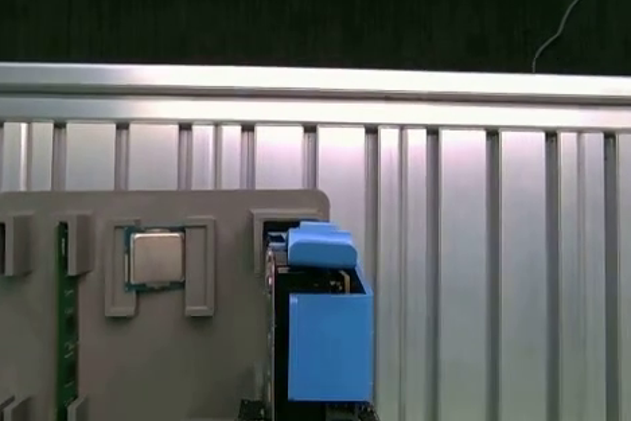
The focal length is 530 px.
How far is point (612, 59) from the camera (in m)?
1.207
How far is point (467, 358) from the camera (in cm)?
34.0
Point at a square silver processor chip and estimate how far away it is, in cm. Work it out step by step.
Position in the image: (156, 257)
Opposite edges: (129, 258), (183, 258)
Span in the image = 183 - 129 = 54 px
Actual span ≈ 3.1 cm
Distance from the camera = focal length × actual span / span in the image = 530 × 3.1 / 54 = 30.4 cm
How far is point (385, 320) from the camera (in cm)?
33.9
